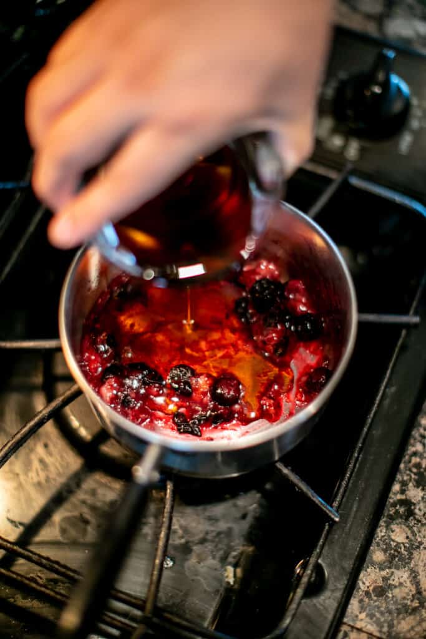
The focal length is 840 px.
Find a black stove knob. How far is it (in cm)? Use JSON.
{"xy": [373, 100], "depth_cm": 45.6}
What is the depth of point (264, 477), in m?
0.403
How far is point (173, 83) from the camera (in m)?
0.272
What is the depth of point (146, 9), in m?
0.275
